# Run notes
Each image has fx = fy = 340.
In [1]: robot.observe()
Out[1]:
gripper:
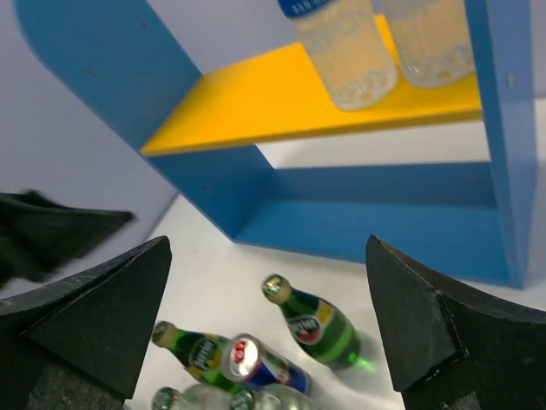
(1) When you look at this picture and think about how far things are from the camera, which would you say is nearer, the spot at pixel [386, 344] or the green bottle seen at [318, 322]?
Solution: Of the spot at pixel [386, 344] and the green bottle seen at [318, 322], the shallower in depth is the spot at pixel [386, 344].
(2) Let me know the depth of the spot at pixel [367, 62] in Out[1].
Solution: The depth of the spot at pixel [367, 62] in Out[1] is 27.7cm.
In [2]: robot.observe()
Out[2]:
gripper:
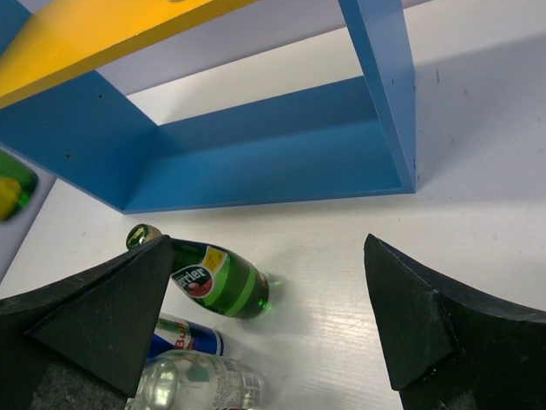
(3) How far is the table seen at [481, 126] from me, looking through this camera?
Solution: The depth of the table seen at [481, 126] is 38.6cm.
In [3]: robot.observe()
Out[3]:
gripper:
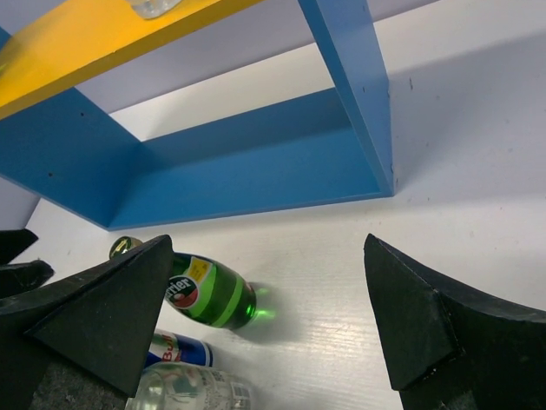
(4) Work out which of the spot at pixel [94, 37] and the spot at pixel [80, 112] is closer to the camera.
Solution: Comparing how far the spot at pixel [94, 37] and the spot at pixel [80, 112] are from the camera, the nearer is the spot at pixel [94, 37].
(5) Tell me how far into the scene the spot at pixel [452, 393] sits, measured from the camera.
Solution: The spot at pixel [452, 393] sits 7.5cm from the camera.
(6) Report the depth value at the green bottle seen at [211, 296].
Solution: In camera coordinates, the green bottle seen at [211, 296] has a depth of 34.5cm.
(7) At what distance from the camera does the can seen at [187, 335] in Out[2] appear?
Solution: From the lens, the can seen at [187, 335] in Out[2] is about 35.7cm away.
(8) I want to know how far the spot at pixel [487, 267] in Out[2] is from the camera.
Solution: Looking through the camera, the spot at pixel [487, 267] in Out[2] is about 31.9cm away.
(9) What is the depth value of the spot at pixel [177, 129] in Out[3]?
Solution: Measured from the camera, the spot at pixel [177, 129] in Out[3] is 68.5cm away.
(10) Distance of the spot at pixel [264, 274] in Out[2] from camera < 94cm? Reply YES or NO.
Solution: YES.
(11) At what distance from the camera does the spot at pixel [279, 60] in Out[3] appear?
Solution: From the lens, the spot at pixel [279, 60] in Out[3] is about 63.4cm away.
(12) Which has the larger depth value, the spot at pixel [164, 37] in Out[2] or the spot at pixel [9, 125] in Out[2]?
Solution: Checking the spot at pixel [164, 37] in Out[2] against the spot at pixel [9, 125] in Out[2], the farther from the camera turns out to be the spot at pixel [9, 125] in Out[2].
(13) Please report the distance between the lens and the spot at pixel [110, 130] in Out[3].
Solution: In camera coordinates, the spot at pixel [110, 130] in Out[3] has a depth of 64.5cm.
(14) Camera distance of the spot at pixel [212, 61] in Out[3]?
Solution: From the lens, the spot at pixel [212, 61] in Out[3] is about 69.1cm away.
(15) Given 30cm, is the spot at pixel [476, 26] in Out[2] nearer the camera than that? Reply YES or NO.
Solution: NO.
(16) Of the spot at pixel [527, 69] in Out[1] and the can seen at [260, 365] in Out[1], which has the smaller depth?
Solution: When the spot at pixel [527, 69] in Out[1] and the can seen at [260, 365] in Out[1] are compared by distance to the camera, the closer is the spot at pixel [527, 69] in Out[1].
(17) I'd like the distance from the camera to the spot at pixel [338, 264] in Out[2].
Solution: The spot at pixel [338, 264] in Out[2] has a depth from the camera of 39.1cm.
